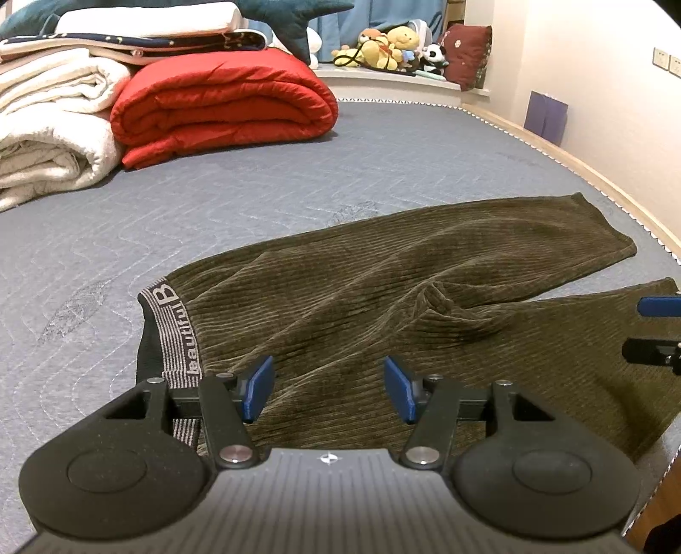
Prompt: In this image, which is closer: the surface at x=93, y=342 or the dark red cushion?
Response: the surface at x=93, y=342

Prompt: Give a pixel on a folded red quilt, and its distance along the optical axis in centimetres.
Response: x=221, y=107, 62.2 cm

Prompt: Point to the grey mattress.
Response: x=213, y=205

